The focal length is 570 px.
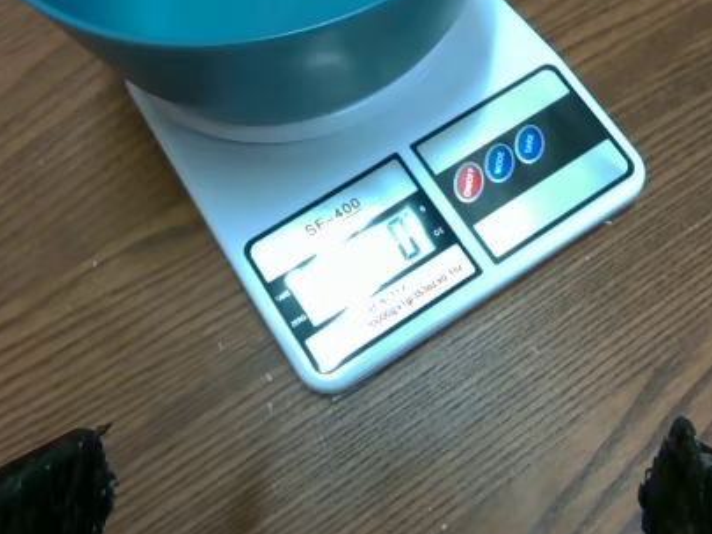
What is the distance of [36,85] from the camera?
27.2cm

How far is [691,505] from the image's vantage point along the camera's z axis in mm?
83

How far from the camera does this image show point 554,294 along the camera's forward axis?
0.696ft

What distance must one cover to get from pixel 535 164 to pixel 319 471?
137mm

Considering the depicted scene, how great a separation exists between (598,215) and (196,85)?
0.146 metres

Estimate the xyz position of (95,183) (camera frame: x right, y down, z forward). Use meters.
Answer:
(-0.111, -0.036, 0.250)

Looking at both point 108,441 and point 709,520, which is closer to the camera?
point 709,520

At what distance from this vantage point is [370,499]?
19.5 cm

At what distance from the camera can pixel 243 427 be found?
0.681 ft

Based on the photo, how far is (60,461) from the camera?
0.085 meters

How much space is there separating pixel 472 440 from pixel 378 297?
0.195ft

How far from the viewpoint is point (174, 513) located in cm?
20.0

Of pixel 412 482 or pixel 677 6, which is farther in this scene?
pixel 677 6

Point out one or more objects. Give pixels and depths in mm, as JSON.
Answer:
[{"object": "display", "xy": [359, 269], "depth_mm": 205}]

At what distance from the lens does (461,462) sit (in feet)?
0.642

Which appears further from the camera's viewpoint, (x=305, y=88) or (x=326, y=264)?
(x=326, y=264)

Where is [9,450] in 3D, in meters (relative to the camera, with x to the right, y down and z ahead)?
(-0.125, 0.067, 0.214)
